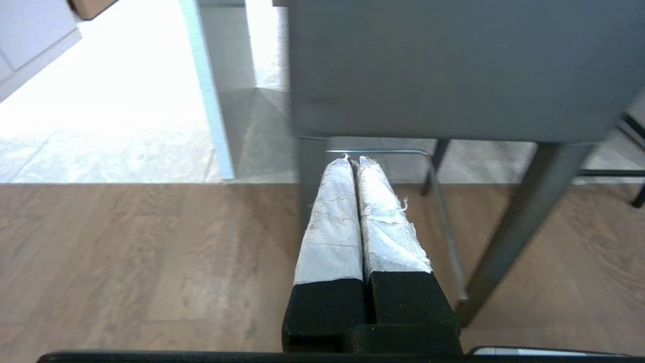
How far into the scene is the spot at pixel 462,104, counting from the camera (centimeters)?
35.0cm

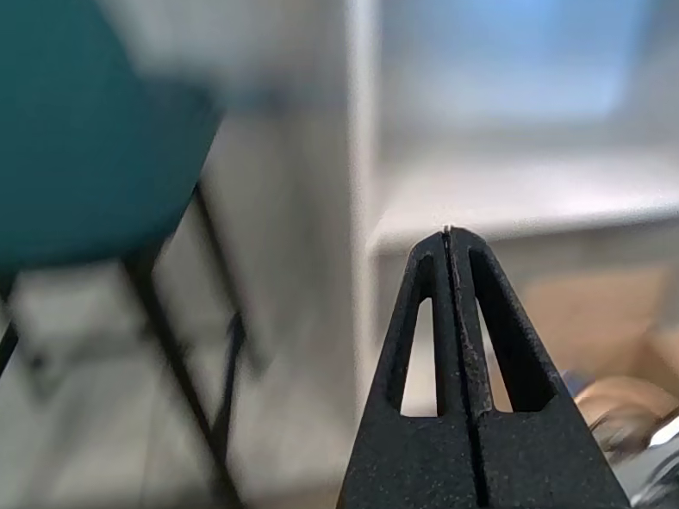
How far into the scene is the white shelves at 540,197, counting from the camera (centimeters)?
77.2cm

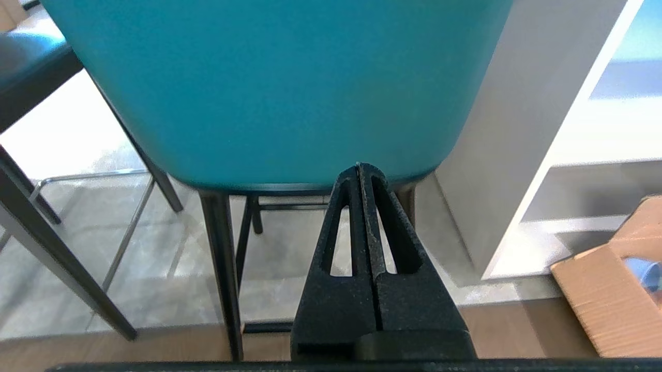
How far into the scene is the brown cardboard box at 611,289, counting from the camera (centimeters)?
67.1cm

